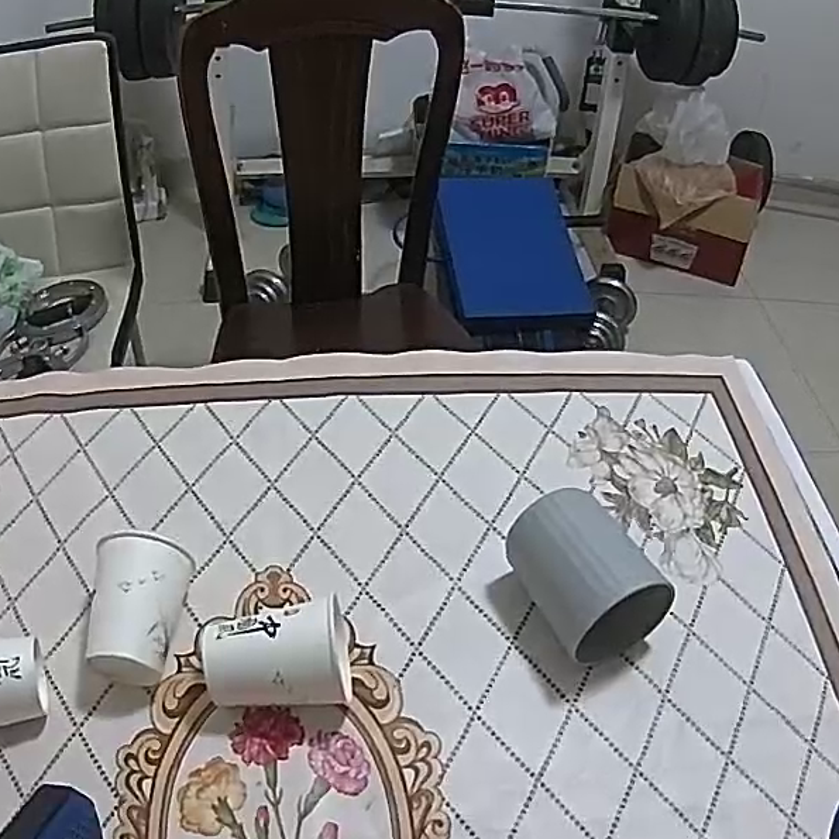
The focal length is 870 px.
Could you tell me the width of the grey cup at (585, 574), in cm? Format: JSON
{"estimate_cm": 7.8}
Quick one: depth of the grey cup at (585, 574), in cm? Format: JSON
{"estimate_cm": 56.8}
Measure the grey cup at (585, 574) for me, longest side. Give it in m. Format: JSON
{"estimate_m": 0.126}
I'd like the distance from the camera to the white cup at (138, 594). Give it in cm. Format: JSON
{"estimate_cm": 54.5}
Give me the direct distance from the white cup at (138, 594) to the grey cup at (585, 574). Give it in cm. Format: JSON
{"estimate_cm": 29.5}
